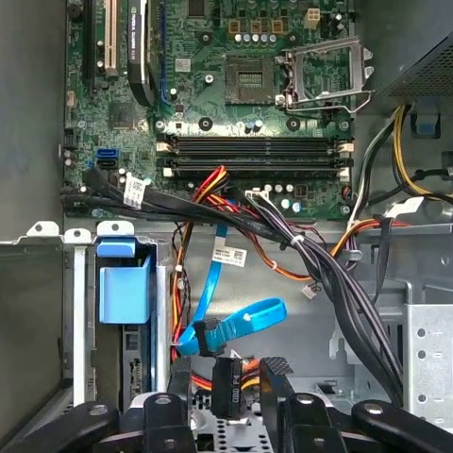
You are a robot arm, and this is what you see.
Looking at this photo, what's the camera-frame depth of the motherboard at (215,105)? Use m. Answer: approx. 0.320 m
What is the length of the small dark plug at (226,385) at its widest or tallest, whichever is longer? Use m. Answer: approx. 0.024 m
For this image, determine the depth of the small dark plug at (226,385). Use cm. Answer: approx. 15.5 cm
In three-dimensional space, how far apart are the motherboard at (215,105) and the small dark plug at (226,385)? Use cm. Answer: approx. 23.7 cm
